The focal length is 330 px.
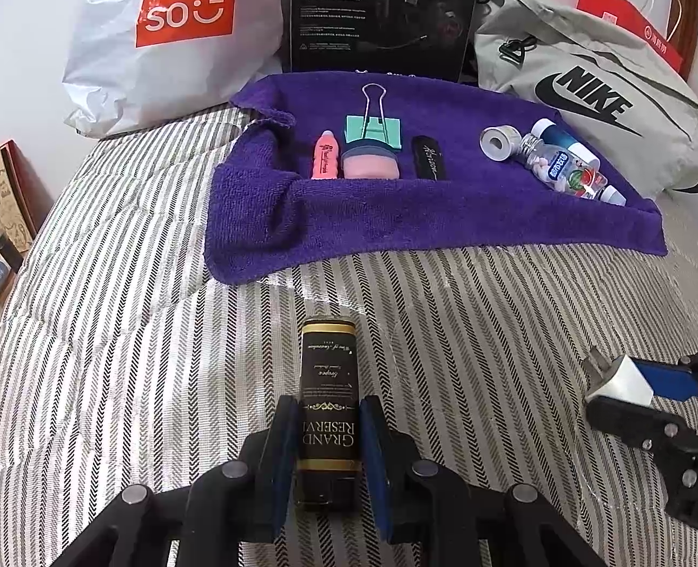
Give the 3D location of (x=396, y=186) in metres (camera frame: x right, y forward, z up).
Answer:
(0.023, 0.154, 0.047)

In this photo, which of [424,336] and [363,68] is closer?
[424,336]

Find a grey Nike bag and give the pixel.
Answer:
(598, 103)

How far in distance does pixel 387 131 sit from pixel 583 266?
0.563ft

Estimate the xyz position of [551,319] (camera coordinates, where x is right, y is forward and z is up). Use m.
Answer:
(0.113, 0.160, -0.017)

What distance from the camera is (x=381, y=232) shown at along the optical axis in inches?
6.69

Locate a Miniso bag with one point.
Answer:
[170,37]

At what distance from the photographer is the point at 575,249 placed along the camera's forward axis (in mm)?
200

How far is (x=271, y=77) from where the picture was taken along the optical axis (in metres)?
0.263

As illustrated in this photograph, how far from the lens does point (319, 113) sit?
0.897 feet

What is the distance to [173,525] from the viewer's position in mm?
56

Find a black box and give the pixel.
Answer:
[381, 4]

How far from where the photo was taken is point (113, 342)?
13.0cm

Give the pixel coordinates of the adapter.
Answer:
(623, 378)

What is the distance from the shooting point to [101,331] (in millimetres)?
133

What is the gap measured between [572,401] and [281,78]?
334 mm

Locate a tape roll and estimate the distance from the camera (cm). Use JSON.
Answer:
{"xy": [498, 140], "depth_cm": 24.4}

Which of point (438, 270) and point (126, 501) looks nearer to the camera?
point (126, 501)

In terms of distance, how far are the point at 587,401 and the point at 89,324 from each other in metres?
0.261

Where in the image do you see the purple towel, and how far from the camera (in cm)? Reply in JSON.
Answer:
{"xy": [441, 221], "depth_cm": 17.0}

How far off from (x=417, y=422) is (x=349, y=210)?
101 mm

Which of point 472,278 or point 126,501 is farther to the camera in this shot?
point 472,278

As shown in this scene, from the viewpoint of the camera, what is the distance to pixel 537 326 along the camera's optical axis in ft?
0.511
